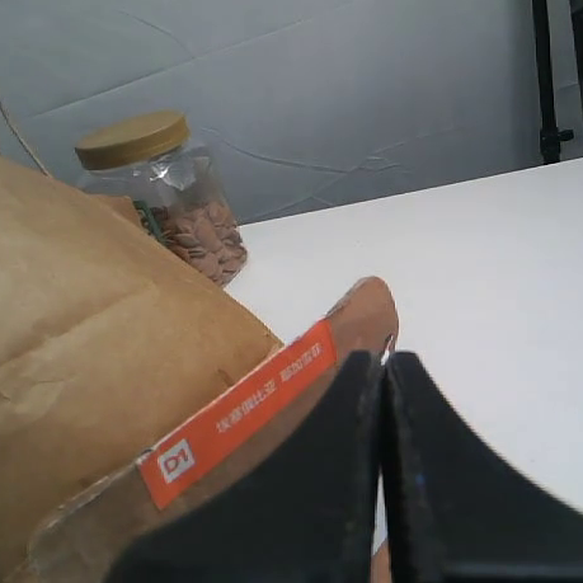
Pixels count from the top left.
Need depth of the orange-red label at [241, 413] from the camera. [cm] 18.3
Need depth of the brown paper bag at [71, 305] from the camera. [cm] 29.4
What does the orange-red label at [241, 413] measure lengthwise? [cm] 7.1
